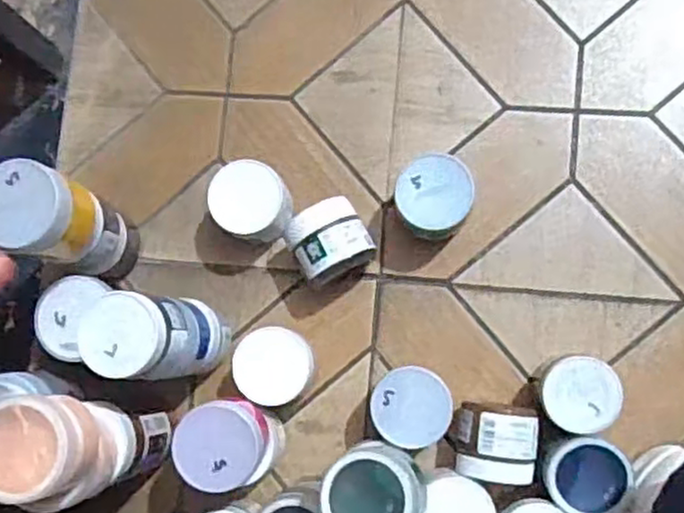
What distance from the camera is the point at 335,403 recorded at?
0.579 meters

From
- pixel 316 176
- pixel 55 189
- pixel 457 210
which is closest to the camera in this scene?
pixel 55 189

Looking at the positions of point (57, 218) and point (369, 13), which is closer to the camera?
point (57, 218)

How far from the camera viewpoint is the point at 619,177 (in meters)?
0.583

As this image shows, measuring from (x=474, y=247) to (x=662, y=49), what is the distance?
21.6 centimetres

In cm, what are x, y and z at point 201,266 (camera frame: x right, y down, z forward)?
(-12.0, 0.9, 60.5)

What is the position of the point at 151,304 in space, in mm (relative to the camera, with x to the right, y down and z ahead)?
(-122, 31, 454)

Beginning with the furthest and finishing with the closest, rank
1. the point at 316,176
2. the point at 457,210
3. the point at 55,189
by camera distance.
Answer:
the point at 316,176
the point at 457,210
the point at 55,189

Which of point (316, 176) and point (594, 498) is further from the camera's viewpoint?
point (316, 176)

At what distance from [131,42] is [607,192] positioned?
1.399 ft

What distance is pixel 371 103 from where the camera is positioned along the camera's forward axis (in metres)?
0.607

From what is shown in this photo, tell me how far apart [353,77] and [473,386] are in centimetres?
27.4

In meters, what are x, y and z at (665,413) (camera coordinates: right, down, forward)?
(0.247, 0.121, 0.550)

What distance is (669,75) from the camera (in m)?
0.585

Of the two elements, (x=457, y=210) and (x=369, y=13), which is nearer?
(x=457, y=210)

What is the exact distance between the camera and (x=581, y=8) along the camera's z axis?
0.601 meters

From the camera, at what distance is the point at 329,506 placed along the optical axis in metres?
0.440

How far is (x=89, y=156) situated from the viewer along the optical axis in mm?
622

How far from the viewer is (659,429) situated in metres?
0.548

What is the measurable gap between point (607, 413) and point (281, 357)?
0.239 m

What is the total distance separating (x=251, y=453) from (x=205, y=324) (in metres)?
0.104

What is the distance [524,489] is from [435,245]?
0.657ft

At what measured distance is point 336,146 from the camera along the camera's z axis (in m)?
0.606
